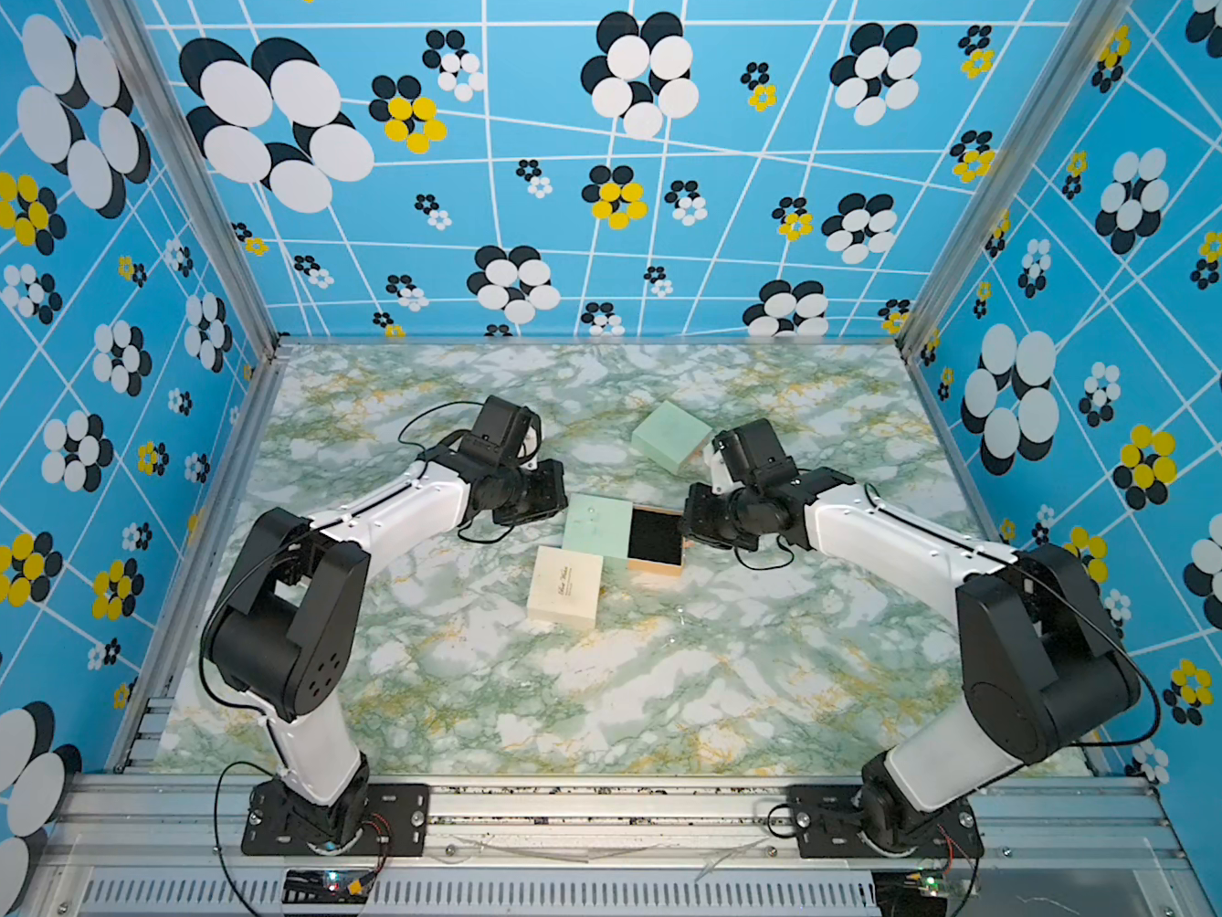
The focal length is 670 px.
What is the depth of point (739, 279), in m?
1.18
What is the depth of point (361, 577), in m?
0.49
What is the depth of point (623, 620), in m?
0.90
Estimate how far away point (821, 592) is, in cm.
92.5
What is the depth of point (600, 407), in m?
1.14
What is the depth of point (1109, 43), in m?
0.82
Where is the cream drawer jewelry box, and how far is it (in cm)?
(563, 585), 89.4 cm
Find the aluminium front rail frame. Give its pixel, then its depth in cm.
(148, 847), 74.2 cm
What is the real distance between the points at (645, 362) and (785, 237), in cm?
30.9
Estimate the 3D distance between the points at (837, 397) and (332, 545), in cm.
92.3
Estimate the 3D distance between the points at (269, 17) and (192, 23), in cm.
10.5
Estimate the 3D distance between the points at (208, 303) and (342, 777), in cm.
76.1
